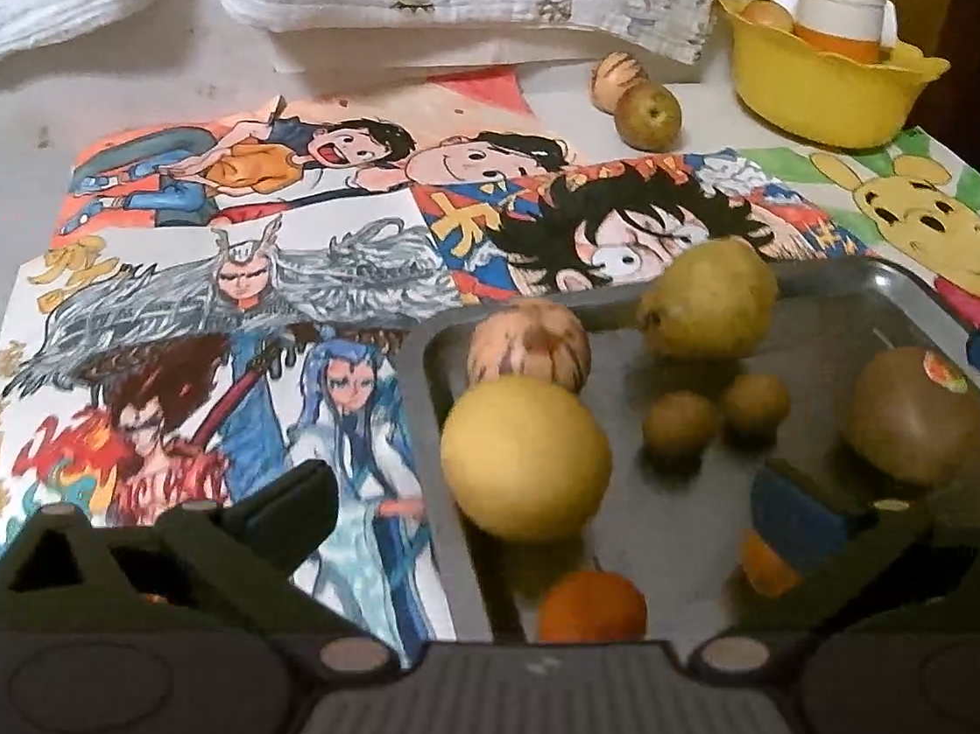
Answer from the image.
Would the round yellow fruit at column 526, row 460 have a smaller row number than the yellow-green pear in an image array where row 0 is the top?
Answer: No.
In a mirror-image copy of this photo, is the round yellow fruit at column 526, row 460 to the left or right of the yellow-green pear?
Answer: Right.
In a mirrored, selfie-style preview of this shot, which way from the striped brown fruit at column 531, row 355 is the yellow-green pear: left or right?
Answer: Left.
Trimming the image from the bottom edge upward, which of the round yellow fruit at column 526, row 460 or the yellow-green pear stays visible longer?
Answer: The yellow-green pear.
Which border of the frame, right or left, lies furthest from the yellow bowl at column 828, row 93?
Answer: Left.
